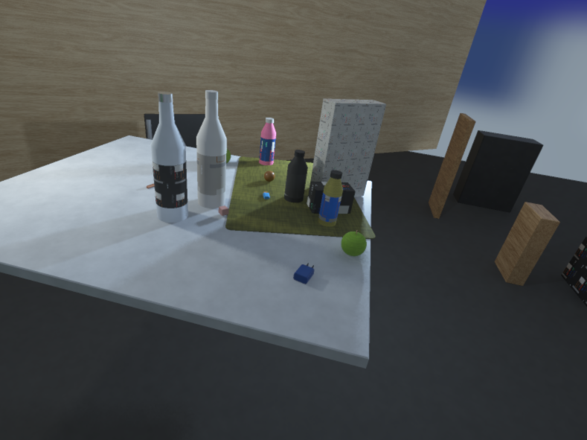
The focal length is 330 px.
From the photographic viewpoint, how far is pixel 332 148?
93.8 cm

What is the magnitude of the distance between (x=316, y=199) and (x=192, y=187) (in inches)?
15.16

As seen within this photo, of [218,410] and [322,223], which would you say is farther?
[218,410]

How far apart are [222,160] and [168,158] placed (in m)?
0.152

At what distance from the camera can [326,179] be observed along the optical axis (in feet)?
3.226

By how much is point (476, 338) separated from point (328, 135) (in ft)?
5.355

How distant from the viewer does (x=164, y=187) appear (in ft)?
2.547

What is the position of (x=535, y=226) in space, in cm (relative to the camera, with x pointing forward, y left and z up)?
(219.1, -160.0, -4.3)

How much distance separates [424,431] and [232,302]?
125.5 cm

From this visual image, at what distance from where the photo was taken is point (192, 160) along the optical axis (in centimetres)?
121.1

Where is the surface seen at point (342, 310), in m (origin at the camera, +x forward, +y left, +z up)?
(0.626, -0.093, -0.171)

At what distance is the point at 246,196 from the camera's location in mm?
1000

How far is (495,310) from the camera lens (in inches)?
83.39

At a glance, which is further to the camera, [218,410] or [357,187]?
[218,410]

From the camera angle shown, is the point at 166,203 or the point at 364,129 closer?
the point at 166,203

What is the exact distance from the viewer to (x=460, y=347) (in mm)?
1815

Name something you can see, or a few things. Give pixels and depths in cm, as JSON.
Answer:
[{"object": "bottle", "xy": [296, 178], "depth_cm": 96.0}, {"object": "charger", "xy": [303, 273], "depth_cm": 68.0}]

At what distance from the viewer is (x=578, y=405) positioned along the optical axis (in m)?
1.587
